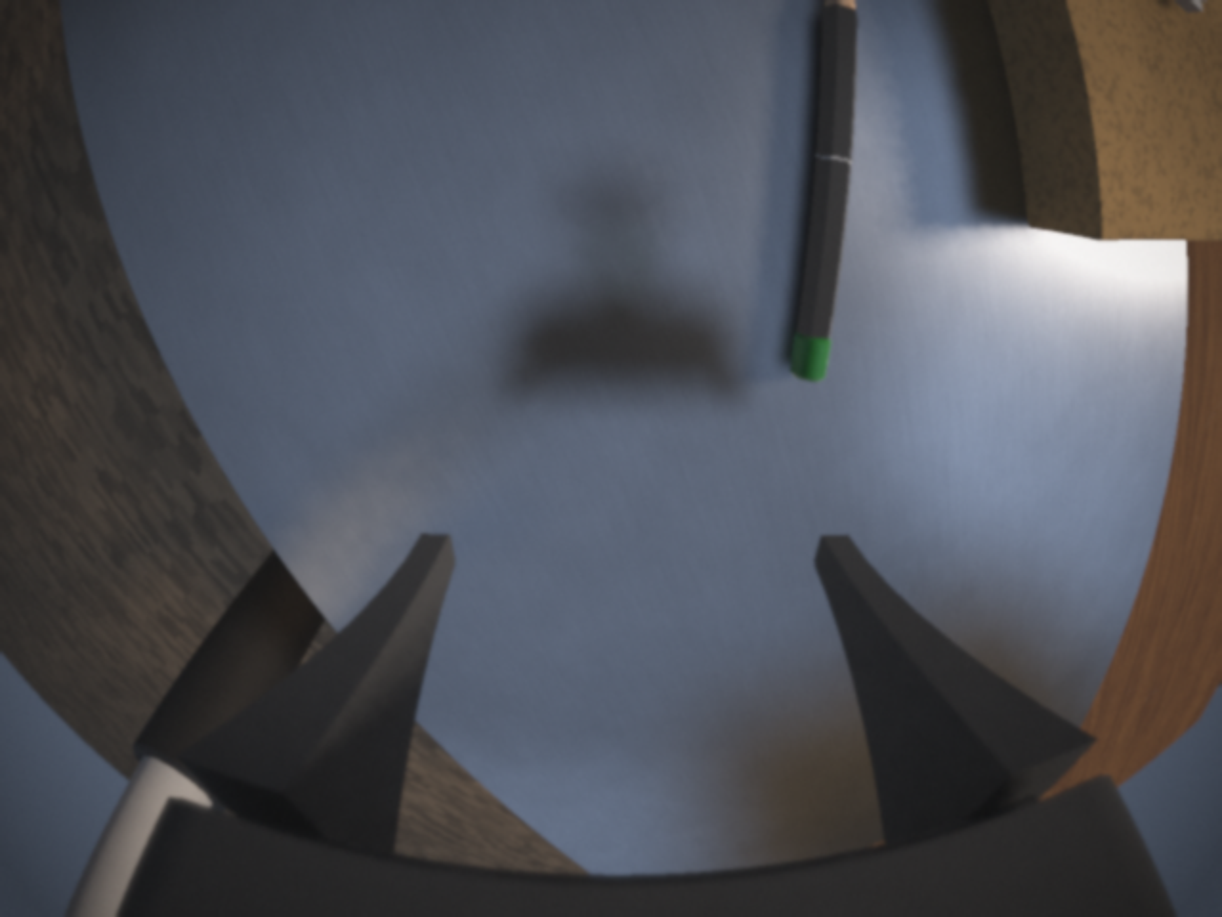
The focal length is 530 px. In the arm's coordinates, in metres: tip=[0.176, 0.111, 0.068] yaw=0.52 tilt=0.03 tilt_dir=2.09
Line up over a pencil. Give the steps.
Pencil: at (829, 190)
Where the gripper would land: (631, 449)
Gap right in the image ≈ 0.047 m
Gap up in the image ≈ 0.074 m
Image right, in the arm's axes = (cos(yaw), sin(yaw)) = (cos(0.52), sin(0.52)) = (0.868, 0.497)
Image up, in the arm's axes = (-sin(yaw), cos(yaw)) = (-0.497, 0.868)
Move = gap right * image right + gap up * image up = 0.047 * (0.868, 0.497) + 0.074 * (-0.497, 0.868) = (0.004, 0.088) m
Goal = tip + move = (0.176, 0.111) + (0.004, 0.088) = (0.180, 0.199) m
Length of the move = sqrt(0.004^2 + 0.088^2) = 0.088 m
Lined up already (within 0.02 m)? 0.088 >= 0.02, so no
